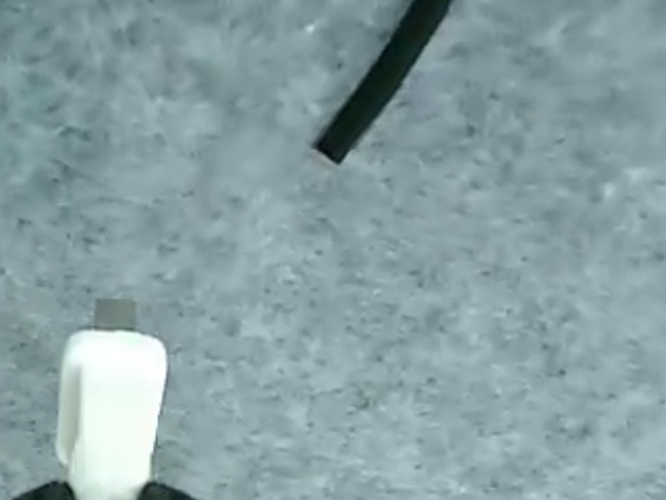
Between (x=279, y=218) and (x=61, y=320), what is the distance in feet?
0.156

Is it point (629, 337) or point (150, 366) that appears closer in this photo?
point (150, 366)

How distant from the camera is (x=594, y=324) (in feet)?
0.620

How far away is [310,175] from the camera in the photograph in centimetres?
16.8

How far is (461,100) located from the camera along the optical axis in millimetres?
165

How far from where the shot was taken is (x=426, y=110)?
6.49 inches

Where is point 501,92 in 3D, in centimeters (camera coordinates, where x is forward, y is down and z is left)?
(16.5, -2.6, -2.7)

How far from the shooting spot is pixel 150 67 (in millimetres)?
157

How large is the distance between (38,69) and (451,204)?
75mm

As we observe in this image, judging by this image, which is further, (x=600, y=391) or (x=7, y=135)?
(x=600, y=391)

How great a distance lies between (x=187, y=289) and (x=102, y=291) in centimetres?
1.6

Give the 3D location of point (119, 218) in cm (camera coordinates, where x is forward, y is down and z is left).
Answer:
(16.9, -0.6, 3.9)

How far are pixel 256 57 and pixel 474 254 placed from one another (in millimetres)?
55

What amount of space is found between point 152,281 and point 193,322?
0.040 feet

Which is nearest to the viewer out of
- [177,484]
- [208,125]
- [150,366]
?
[150,366]

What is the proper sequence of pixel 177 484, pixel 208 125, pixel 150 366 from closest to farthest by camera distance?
pixel 150 366
pixel 208 125
pixel 177 484

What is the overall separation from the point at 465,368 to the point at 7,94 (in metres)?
0.101

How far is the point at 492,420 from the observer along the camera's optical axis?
0.199 meters

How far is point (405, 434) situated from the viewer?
7.84 inches

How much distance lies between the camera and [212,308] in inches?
7.08

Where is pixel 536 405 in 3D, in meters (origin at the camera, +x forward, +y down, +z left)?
(0.197, 0.032, -0.041)

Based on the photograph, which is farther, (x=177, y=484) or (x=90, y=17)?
(x=177, y=484)

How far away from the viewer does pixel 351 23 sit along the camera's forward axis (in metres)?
0.156
